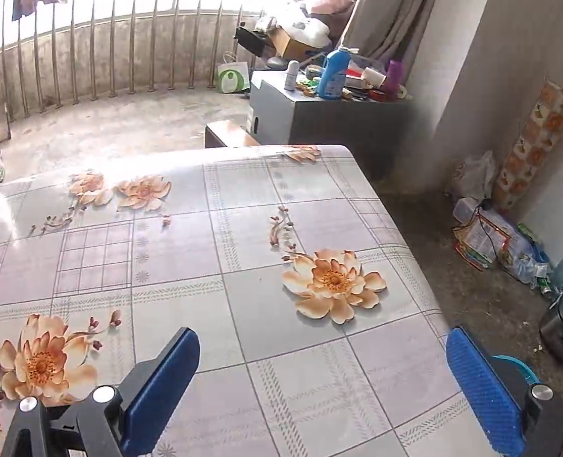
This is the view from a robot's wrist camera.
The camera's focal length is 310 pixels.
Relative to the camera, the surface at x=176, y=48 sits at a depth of 1847 millimeters.
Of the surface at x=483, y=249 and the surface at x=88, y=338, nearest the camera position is the surface at x=88, y=338.
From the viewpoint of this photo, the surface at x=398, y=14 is 1103 millimeters away.
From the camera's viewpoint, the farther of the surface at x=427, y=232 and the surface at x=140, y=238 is the surface at x=427, y=232.
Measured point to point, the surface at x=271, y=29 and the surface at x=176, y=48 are 810 millimeters apart.
